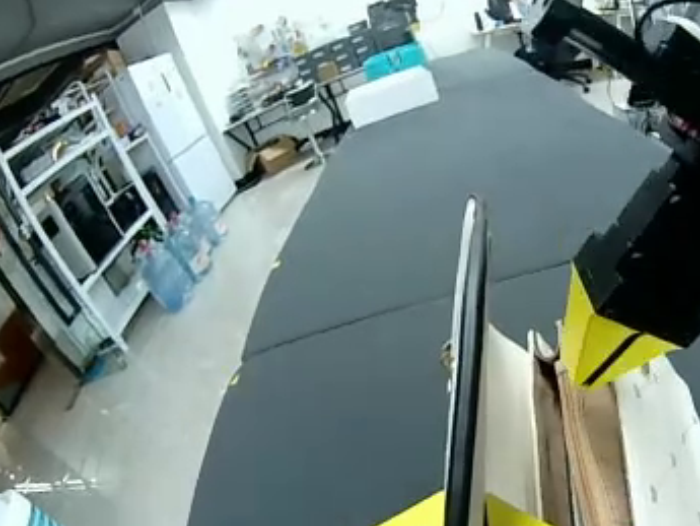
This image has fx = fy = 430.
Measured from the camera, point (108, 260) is 3.0 m away.
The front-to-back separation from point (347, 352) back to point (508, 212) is 0.1 m.
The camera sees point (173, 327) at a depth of 2.8 m.
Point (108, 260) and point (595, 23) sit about 3.5 m from each other.
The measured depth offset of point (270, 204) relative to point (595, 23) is 4.0 m.
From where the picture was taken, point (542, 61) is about 3.7 m away.
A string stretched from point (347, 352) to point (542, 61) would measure 4.2 m.
